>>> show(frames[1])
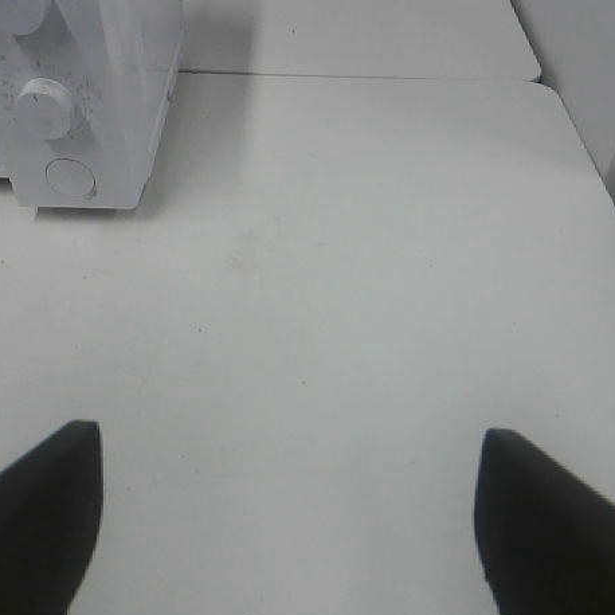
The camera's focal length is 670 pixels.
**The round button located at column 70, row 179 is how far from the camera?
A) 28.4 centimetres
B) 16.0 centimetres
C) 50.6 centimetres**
C

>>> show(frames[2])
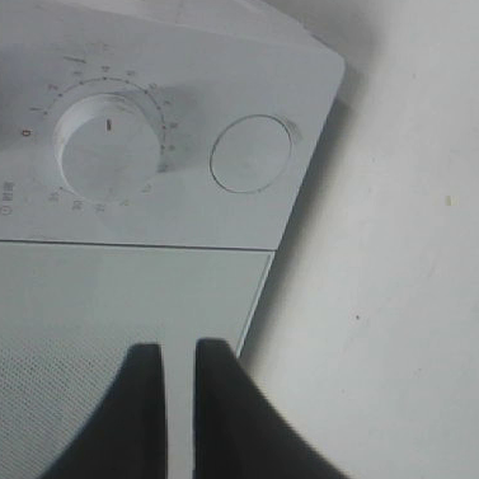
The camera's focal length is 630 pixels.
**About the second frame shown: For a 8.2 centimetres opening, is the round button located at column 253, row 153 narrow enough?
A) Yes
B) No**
A

